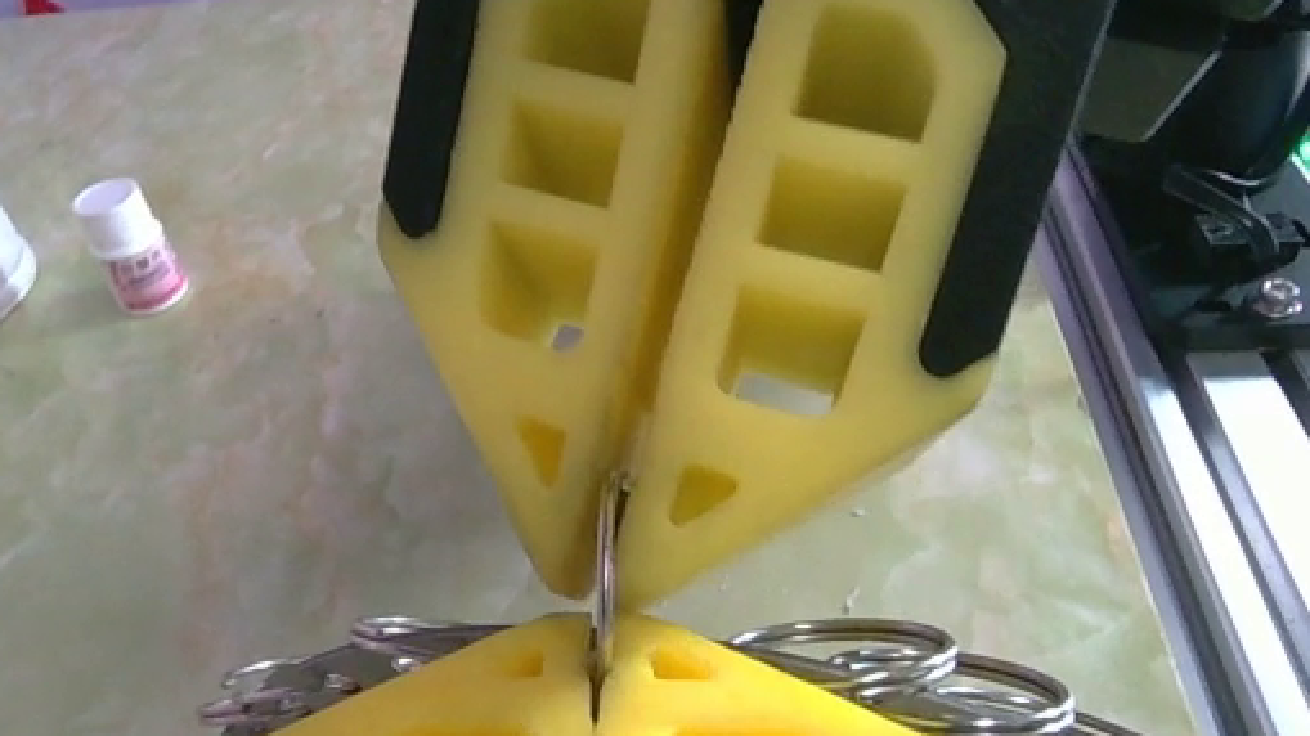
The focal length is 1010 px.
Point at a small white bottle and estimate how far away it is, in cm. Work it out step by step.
Location: (124, 232)
Endpoints: (98, 184), (161, 311)
Apparent span = √((161 - 98)² + (311 - 184)²) = 142 px
Physical span ≈ 5.6 cm
Depth = focal length × physical span / apparent span = 1010 × 5.6 / 142 = 39.8 cm
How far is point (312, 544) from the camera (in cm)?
30.9
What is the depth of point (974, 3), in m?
0.080
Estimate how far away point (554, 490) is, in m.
0.090
